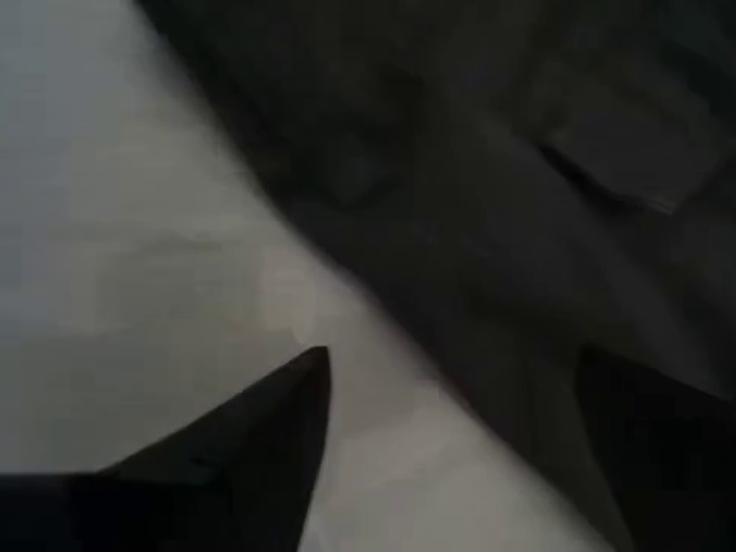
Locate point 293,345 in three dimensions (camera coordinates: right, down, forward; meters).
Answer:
(-0.020, 0.019, 0.137)

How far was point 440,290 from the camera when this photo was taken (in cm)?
13.7

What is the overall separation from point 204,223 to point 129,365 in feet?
0.126

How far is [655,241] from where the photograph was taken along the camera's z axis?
14.8cm

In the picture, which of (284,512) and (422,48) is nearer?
(284,512)

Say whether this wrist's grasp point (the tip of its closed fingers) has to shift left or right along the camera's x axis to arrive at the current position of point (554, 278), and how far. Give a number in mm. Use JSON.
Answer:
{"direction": "right", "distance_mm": 32}

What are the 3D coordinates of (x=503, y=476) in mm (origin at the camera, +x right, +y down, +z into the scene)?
(43, 63, 152)

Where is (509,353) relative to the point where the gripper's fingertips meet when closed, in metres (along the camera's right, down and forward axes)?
(0.021, 0.003, 0.035)

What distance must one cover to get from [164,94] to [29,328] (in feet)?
0.205

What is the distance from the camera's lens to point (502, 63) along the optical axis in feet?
0.457

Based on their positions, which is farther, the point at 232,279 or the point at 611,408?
the point at 232,279

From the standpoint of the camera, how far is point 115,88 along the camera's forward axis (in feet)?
0.405

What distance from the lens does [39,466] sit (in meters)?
0.117

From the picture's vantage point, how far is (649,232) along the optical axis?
147 mm

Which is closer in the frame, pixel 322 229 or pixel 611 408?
pixel 611 408

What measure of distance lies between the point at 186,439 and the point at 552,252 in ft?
0.354

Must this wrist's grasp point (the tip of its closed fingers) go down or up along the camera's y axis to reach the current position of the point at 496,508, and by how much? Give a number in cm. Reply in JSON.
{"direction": "down", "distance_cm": 5.3}

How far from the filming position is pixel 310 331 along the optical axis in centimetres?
13.7

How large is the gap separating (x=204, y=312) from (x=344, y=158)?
0.172 ft

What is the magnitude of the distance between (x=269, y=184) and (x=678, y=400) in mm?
106

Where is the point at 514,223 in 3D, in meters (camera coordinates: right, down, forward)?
(0.041, -0.015, 0.136)

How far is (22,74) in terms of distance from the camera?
0.386ft

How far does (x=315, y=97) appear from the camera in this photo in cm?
12.7

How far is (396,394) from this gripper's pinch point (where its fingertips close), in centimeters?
3.7
